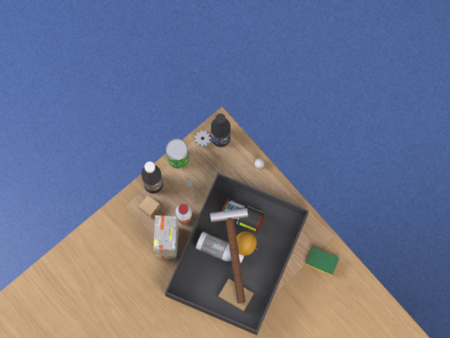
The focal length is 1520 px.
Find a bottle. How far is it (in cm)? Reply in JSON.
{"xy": [215, 247], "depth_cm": 457.5}
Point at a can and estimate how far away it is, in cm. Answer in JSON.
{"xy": [177, 153], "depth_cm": 457.6}
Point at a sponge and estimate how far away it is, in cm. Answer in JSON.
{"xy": [322, 261], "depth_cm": 459.8}
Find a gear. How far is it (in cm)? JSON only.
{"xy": [201, 141], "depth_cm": 468.7}
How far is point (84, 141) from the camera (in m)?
5.671
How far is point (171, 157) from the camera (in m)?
4.575
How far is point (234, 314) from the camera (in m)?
4.583
